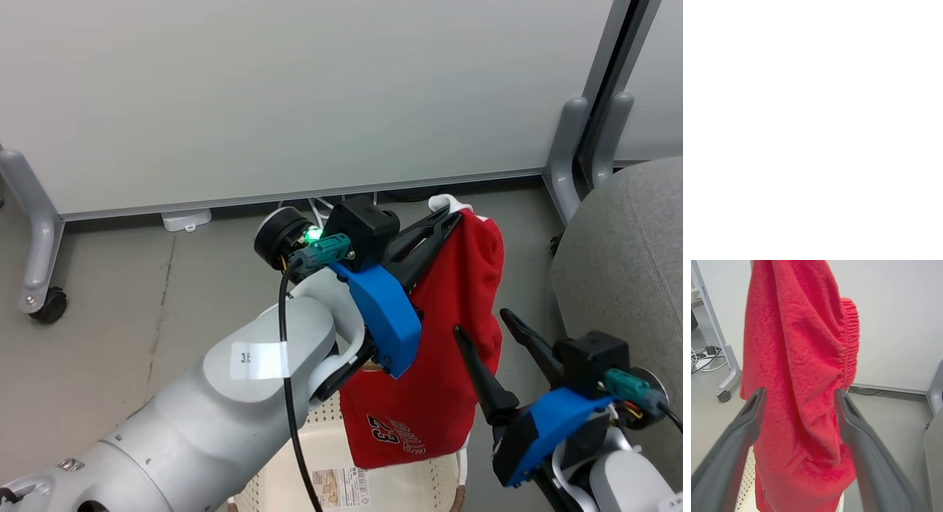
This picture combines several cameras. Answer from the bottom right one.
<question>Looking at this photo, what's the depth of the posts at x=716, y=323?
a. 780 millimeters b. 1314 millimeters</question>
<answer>a. 780 millimeters</answer>
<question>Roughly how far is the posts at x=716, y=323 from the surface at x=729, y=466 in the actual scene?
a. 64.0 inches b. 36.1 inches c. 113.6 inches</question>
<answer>b. 36.1 inches</answer>
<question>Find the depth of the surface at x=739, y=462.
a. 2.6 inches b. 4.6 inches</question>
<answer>a. 2.6 inches</answer>
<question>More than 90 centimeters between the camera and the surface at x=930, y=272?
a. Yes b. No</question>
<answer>b. No</answer>
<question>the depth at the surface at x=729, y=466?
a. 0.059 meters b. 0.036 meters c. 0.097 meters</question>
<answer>a. 0.059 meters</answer>
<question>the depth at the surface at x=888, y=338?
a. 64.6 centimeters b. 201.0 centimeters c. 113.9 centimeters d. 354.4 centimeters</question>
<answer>a. 64.6 centimeters</answer>
